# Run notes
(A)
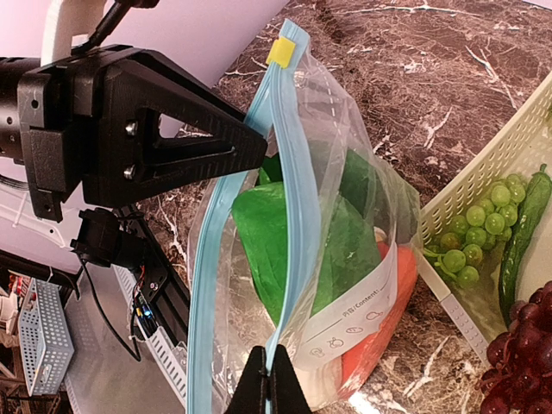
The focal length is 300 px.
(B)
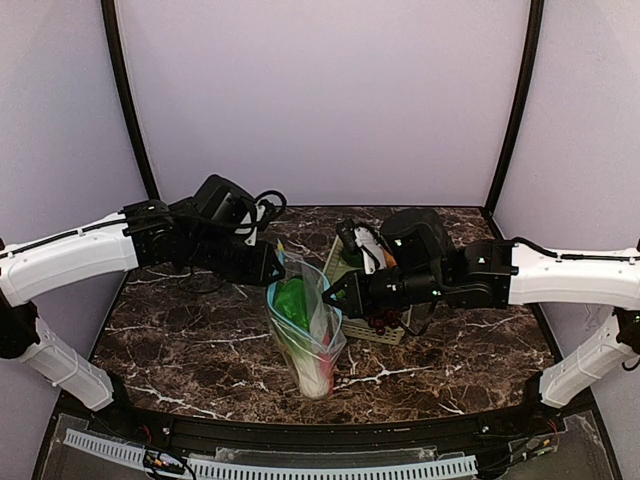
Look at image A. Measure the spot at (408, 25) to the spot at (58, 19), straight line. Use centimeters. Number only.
49.4

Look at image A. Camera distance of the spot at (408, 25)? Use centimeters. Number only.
38.6

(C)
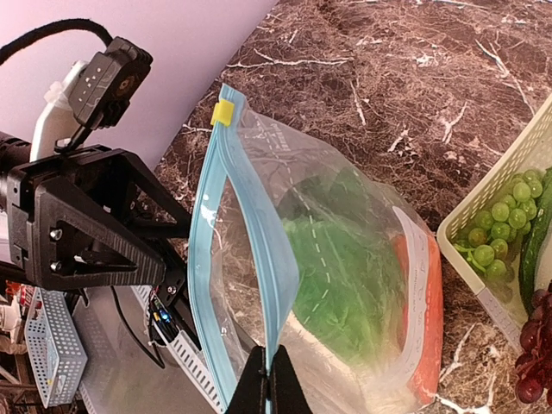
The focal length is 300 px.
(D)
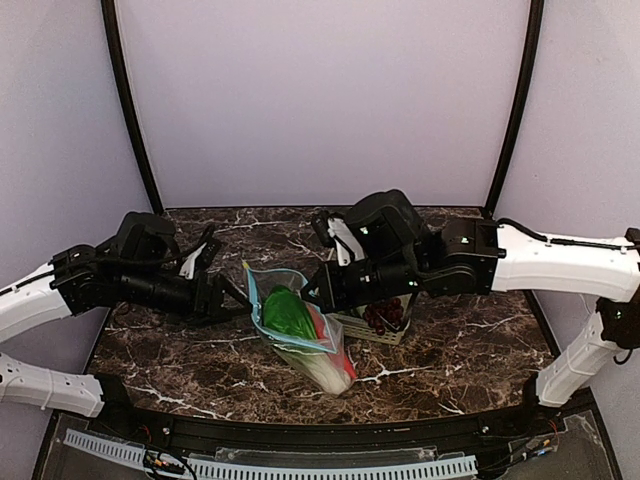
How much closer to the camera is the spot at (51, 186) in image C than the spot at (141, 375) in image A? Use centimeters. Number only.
28.7

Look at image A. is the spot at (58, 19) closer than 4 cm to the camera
no

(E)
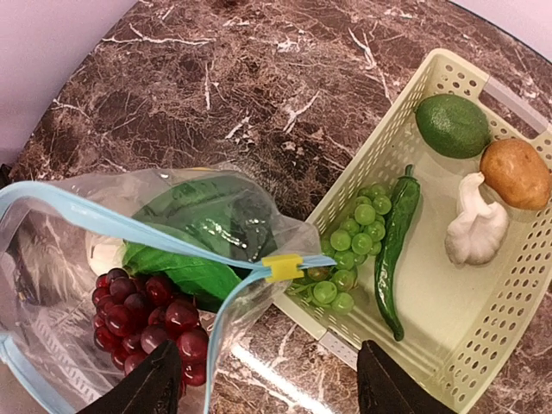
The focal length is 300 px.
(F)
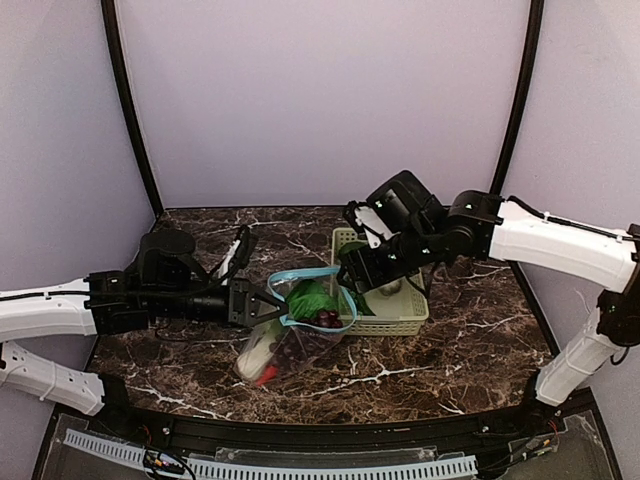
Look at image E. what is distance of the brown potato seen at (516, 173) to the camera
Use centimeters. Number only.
22.0

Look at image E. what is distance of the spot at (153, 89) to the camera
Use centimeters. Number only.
40.1

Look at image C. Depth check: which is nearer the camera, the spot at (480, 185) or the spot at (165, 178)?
spot at (480, 185)

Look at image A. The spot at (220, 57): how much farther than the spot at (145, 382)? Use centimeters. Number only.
22.0

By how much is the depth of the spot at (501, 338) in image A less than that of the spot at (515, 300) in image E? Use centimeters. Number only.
6.0

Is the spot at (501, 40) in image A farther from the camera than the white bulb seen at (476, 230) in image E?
yes

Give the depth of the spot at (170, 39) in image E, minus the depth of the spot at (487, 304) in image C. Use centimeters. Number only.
25.0

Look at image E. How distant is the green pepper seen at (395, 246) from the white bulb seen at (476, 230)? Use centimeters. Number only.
8.8

